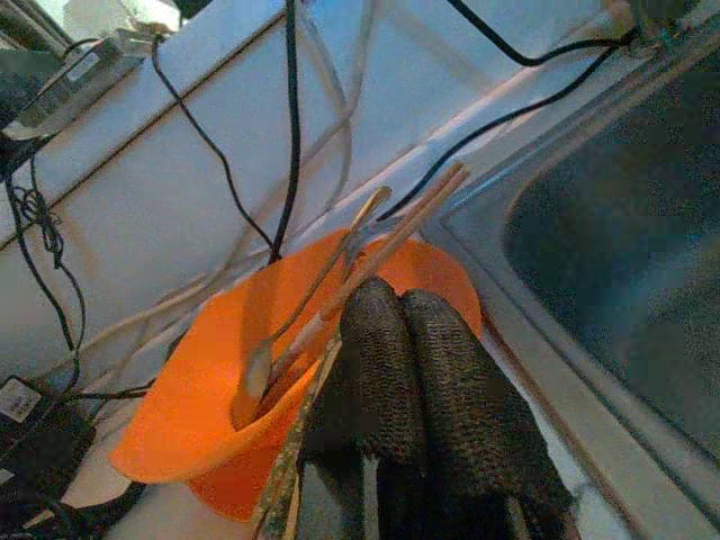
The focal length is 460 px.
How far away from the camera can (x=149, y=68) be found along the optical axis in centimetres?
35.7

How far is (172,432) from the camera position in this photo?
0.28 metres

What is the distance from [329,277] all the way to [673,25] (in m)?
0.33

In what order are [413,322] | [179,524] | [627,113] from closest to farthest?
[413,322]
[179,524]
[627,113]

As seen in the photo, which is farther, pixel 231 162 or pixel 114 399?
pixel 114 399

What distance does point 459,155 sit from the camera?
0.43 m

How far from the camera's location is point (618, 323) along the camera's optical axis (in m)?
0.39

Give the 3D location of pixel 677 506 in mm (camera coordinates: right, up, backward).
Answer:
(101, -76, -147)

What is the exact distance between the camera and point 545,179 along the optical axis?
35.3 centimetres

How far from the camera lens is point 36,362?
0.48m

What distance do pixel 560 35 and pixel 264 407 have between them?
1.287 feet

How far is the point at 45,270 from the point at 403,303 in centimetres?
45.5

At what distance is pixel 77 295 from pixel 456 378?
0.48 metres

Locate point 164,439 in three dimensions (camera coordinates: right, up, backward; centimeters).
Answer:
(-12.0, -10.2, -27.6)

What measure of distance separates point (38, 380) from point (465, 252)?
1.513ft

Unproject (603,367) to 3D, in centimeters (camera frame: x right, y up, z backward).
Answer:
(10.7, -4.3, -20.2)

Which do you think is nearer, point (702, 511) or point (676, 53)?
point (702, 511)

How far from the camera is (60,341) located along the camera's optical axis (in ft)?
1.54

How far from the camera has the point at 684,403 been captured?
0.33m

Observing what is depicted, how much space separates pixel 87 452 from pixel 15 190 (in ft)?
0.86

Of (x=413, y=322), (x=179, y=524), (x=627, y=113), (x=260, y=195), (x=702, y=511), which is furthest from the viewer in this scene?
(x=260, y=195)

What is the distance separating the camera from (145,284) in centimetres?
44.9
